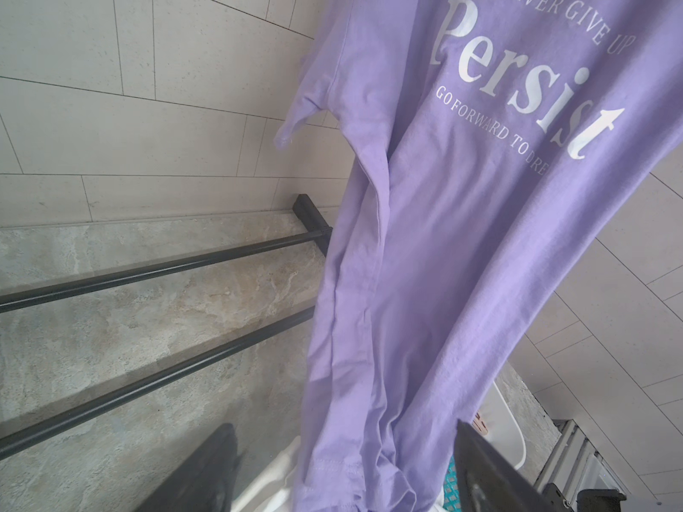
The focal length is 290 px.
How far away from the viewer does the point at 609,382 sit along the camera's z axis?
0.625 metres

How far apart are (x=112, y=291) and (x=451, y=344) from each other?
0.459m

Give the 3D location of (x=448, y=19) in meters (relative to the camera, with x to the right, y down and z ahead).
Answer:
(0.087, -0.178, 0.237)

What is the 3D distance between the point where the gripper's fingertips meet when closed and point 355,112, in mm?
215

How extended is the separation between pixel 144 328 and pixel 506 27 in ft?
1.693

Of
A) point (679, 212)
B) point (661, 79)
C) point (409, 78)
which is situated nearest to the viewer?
point (661, 79)

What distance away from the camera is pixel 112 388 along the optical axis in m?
0.351

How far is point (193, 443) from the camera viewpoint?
35.0 centimetres

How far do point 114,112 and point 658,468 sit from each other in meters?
1.192

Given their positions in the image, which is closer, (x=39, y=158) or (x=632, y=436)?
(x=39, y=158)

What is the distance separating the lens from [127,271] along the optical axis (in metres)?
0.424

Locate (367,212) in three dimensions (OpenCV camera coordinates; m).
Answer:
(0.025, -0.038, 0.273)

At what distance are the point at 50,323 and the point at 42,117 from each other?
256mm

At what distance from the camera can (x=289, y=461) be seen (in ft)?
0.906

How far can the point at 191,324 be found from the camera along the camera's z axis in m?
0.435

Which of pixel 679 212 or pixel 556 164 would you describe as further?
pixel 679 212

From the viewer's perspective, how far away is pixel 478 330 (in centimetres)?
25.3

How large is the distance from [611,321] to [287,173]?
2.549ft

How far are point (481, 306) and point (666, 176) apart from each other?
58.9 centimetres

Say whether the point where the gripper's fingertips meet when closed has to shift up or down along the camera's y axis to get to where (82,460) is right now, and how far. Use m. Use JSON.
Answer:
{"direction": "down", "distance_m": 0.150}

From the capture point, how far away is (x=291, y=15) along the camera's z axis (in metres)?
0.434

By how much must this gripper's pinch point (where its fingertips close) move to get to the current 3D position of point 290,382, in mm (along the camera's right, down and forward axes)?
(-83, 133, 353)

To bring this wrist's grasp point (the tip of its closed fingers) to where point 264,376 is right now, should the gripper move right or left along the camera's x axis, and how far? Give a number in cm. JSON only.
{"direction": "left", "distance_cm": 11.9}

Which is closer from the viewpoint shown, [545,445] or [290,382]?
[290,382]

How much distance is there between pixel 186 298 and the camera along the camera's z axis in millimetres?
457

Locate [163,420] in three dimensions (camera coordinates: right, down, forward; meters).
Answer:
(-0.221, 0.191, 0.352)

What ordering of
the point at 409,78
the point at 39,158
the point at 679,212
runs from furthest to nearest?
the point at 679,212
the point at 39,158
the point at 409,78
